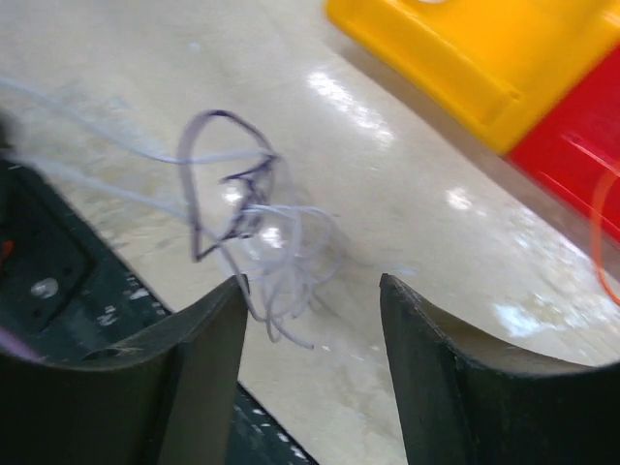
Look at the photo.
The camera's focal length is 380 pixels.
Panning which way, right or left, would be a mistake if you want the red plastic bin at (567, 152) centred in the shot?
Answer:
left
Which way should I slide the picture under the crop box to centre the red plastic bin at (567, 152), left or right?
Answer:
left
